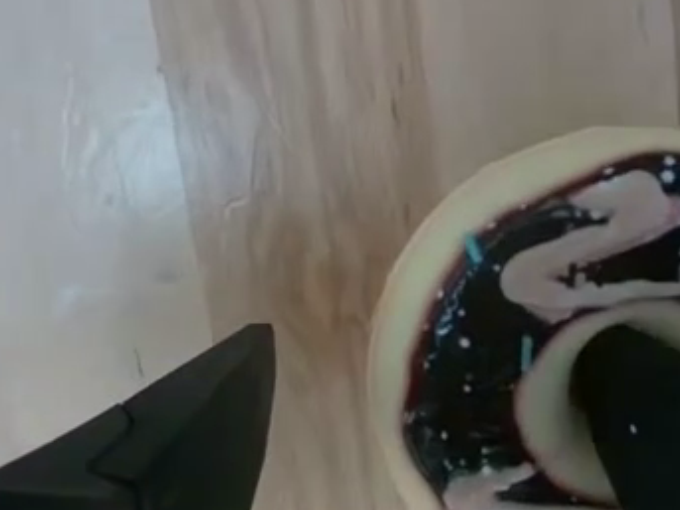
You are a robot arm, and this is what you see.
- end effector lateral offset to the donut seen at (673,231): right 0.030 metres
